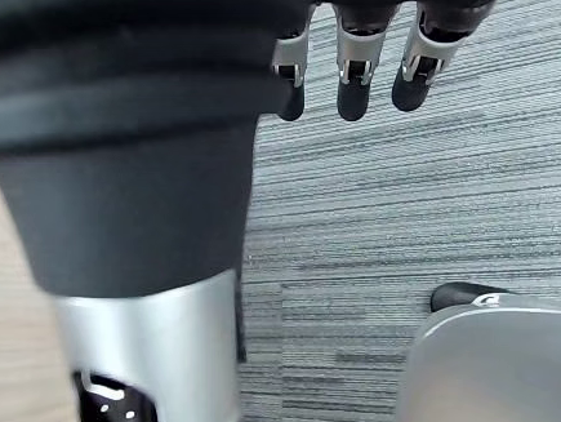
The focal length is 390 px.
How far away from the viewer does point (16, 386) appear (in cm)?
33.8

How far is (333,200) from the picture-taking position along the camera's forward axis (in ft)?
2.177

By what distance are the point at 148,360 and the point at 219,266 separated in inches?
0.67

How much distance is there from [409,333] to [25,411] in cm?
47.4

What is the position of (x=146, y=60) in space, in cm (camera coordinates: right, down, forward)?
(-1.7, -1.9, 4.9)

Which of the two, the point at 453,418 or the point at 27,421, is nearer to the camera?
the point at 453,418

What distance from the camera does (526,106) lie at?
58.3cm

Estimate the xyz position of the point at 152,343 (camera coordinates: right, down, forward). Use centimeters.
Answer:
(-1.8, 1.9, 5.7)

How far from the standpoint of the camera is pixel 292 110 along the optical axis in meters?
0.160

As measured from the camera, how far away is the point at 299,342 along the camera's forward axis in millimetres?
631

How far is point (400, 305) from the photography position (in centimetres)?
58.7

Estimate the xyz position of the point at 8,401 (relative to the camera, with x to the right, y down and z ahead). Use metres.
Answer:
(-0.228, 0.160, 0.332)

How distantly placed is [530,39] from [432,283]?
418mm

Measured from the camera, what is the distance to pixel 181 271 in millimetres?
58

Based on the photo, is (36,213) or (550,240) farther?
(550,240)

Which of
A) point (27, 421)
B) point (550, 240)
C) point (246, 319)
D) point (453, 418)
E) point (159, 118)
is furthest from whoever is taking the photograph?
point (246, 319)

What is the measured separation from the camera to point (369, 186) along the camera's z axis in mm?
646

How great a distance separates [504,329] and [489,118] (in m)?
0.543

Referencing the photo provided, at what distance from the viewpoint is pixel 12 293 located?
1.122ft

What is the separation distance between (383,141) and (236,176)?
62.9 centimetres

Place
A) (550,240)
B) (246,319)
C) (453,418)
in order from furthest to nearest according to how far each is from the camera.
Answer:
(246,319) > (550,240) > (453,418)

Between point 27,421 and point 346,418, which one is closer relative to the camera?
point 27,421

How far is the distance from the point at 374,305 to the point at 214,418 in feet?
1.876
